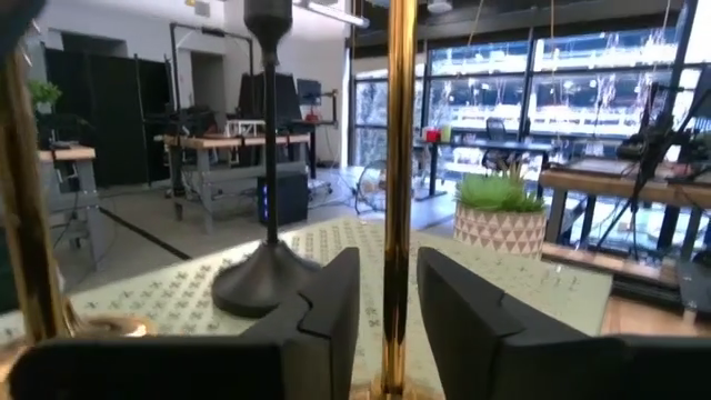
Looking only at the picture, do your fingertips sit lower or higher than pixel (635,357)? Higher.
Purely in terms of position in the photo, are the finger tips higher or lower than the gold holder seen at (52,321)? Higher.
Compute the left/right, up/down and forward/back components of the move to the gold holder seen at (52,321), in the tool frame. 12.7 cm to the left, then 3.4 cm down, then 1.6 cm forward.
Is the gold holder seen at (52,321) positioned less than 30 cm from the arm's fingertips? Yes.
